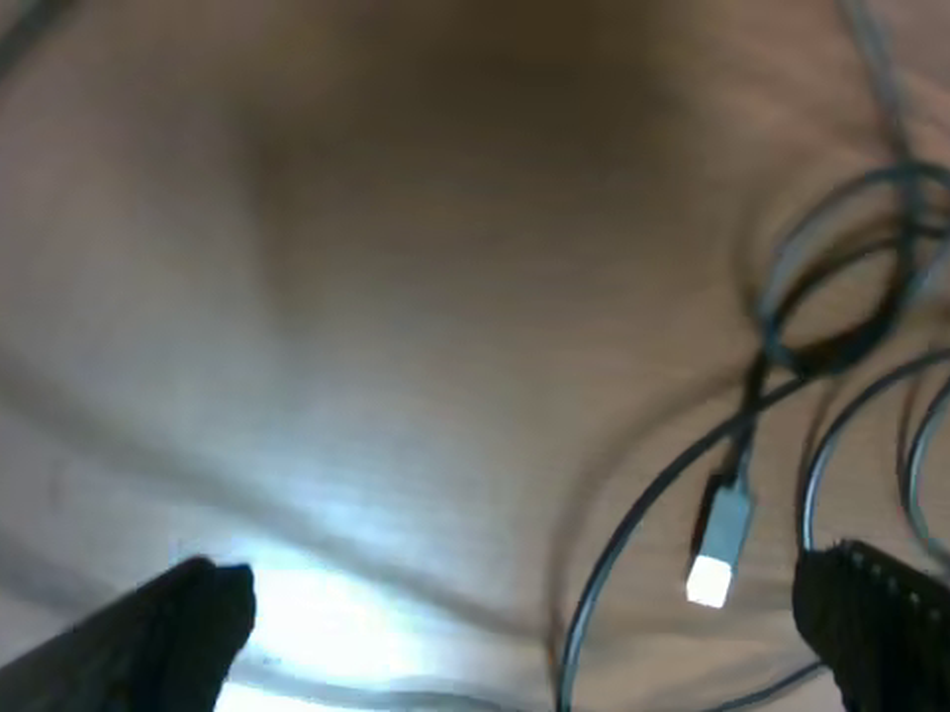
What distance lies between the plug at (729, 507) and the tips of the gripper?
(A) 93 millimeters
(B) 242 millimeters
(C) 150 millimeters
C

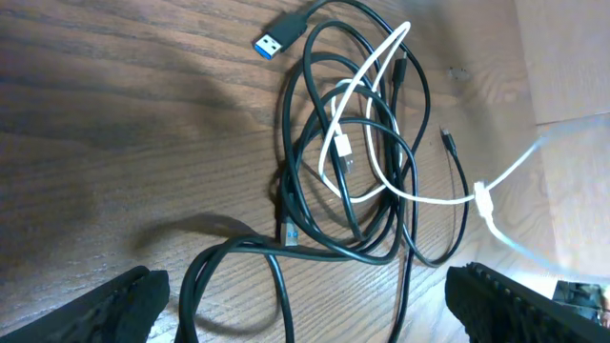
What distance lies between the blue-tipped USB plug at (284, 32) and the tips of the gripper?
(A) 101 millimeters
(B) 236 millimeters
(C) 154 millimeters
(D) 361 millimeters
C

